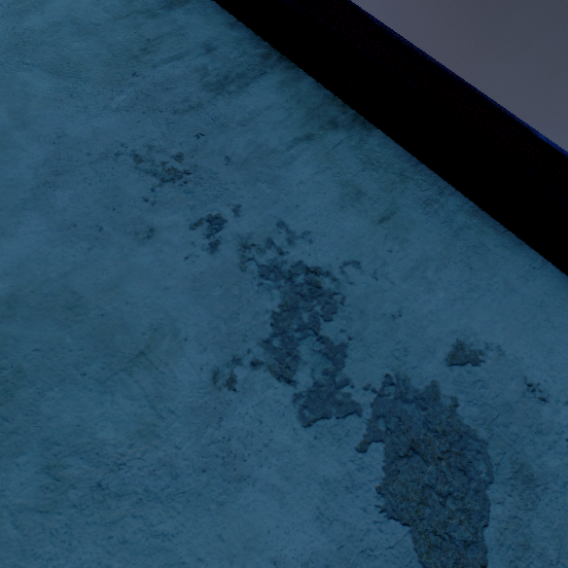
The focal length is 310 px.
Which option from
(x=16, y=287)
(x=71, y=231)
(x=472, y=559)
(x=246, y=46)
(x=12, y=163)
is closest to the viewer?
(x=472, y=559)

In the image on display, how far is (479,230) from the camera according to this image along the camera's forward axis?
839 mm

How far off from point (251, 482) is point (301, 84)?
110cm

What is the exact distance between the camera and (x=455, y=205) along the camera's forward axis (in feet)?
2.83

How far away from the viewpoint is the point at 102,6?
1.04 metres

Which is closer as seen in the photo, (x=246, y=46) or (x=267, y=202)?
(x=267, y=202)

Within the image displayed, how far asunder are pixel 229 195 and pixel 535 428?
34.2 inches

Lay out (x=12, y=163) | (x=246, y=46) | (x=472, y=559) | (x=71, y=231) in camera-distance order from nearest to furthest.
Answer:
1. (x=472, y=559)
2. (x=71, y=231)
3. (x=12, y=163)
4. (x=246, y=46)

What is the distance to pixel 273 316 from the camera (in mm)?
699

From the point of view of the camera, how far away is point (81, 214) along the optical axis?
0.75m

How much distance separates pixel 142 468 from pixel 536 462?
0.77 m

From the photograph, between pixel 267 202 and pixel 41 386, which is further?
pixel 267 202

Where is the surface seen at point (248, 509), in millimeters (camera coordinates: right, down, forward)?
(-63, 400, 567)

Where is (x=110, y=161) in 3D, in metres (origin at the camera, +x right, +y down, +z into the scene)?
(-0.46, -0.32, 0.81)

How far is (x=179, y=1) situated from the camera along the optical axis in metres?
1.09

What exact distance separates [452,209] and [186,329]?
0.76 meters

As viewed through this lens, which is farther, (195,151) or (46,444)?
(195,151)

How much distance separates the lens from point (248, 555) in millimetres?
543

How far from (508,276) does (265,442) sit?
712 mm

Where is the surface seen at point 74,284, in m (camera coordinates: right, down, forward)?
(-0.46, 0.00, 0.68)

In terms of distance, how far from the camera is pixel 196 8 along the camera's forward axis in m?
1.08

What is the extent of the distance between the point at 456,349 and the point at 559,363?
0.24 meters

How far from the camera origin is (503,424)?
661mm
